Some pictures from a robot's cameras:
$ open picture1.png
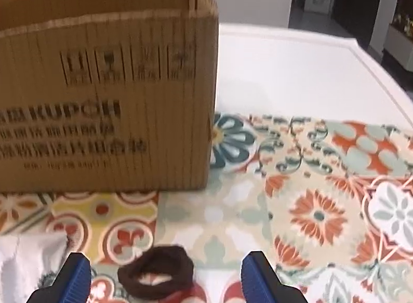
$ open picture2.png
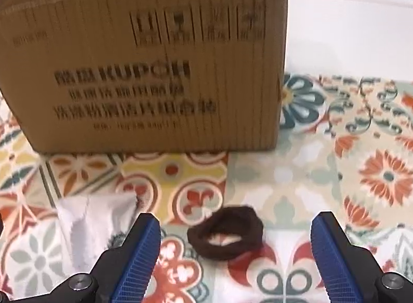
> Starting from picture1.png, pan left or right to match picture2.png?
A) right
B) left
B)
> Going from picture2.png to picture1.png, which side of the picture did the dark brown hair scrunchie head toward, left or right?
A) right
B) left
B)
